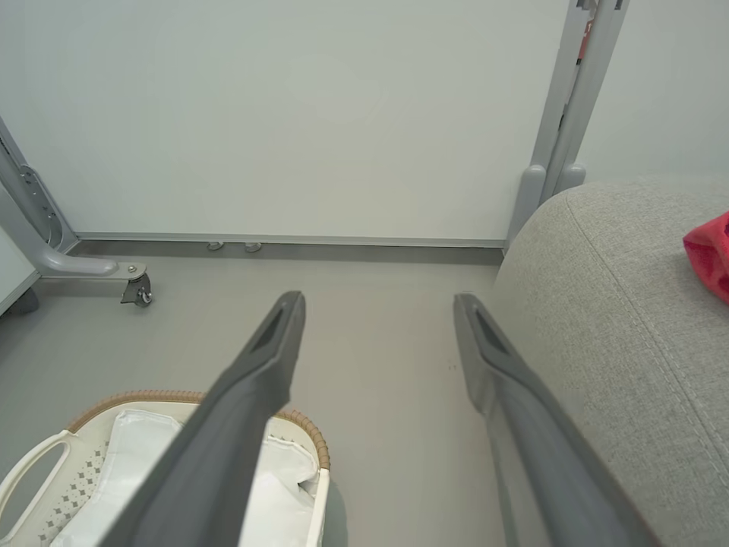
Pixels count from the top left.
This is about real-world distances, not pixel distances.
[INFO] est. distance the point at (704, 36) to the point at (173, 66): 0.779 metres
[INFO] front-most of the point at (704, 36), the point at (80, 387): the point at (704, 36)
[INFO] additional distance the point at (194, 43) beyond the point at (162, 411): 0.124 metres
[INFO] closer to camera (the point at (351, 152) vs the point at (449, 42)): the point at (449, 42)
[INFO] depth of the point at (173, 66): 0.577 metres
